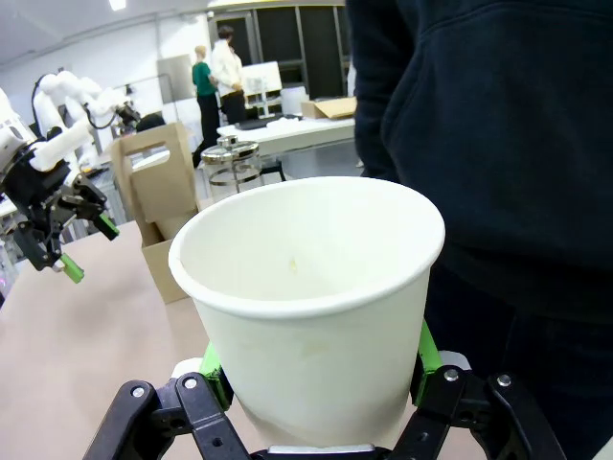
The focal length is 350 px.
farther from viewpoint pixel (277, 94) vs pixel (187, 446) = pixel (277, 94)
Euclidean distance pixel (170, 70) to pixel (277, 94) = 6.6 feet
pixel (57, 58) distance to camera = 13.8 feet
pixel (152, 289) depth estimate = 1.6 feet
